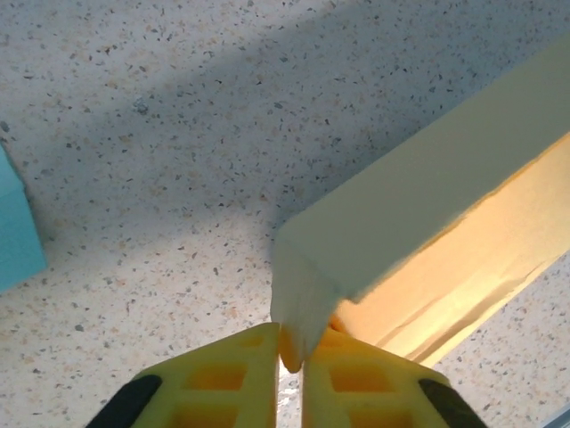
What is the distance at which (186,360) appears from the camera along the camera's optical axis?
7.0cm

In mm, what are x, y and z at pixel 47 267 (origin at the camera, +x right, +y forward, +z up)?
(-118, 171, -27)

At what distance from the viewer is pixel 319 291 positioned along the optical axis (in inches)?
2.60

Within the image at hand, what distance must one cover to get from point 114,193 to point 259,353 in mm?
138

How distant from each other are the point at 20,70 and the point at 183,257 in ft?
0.397

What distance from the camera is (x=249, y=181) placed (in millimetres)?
190

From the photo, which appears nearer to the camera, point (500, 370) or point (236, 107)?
point (236, 107)

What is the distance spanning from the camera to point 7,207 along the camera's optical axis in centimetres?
16.4

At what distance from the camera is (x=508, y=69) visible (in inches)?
8.79

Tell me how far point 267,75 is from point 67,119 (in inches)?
4.17

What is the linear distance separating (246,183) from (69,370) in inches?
5.14

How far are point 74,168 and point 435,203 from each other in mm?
172

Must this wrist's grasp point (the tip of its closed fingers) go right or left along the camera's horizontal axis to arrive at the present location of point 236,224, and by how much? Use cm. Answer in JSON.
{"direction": "left", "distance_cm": 2.8}

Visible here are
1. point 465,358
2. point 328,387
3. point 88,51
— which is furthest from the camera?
point 465,358

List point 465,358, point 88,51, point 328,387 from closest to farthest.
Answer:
point 328,387 → point 88,51 → point 465,358

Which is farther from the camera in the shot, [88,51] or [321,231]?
[88,51]

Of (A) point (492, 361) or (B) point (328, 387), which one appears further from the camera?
(A) point (492, 361)

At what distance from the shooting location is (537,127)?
82 millimetres

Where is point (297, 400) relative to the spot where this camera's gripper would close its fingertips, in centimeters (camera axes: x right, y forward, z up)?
(0.6, 10.2, -7.2)

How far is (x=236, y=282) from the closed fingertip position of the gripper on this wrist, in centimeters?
10.0

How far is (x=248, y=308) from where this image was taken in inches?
7.48

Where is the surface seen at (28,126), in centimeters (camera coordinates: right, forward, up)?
(-12.6, 16.9, 4.3)

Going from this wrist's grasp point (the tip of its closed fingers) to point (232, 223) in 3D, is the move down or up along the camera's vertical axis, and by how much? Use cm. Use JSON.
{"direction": "up", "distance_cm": 2.9}

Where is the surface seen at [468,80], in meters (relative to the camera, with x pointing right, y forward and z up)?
(0.116, 0.217, 0.084)

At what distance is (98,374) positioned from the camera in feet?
0.575

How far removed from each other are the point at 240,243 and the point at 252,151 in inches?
2.01

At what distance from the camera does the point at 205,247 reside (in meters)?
0.186
